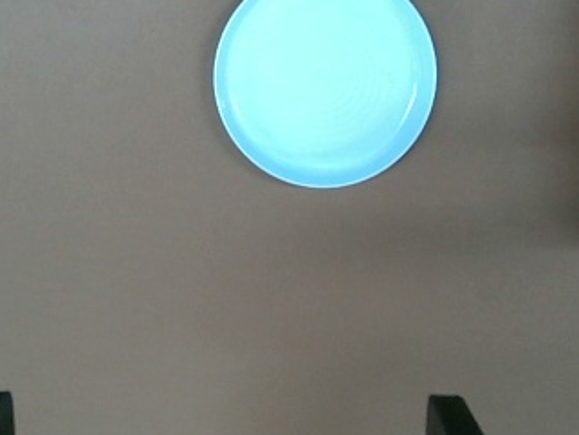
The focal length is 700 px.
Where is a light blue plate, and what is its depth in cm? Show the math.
Position in the image: (323, 64)
Edges: (213, 75), (435, 75)
Apparent size = 435 − 213 = 222 px
Actual size ≈ 18.5 cm
Depth = focal length × actual size / apparent size = 700 × 18.5 / 222 = 58.3 cm
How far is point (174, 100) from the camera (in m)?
0.60
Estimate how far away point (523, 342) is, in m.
0.64
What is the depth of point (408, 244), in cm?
62.4
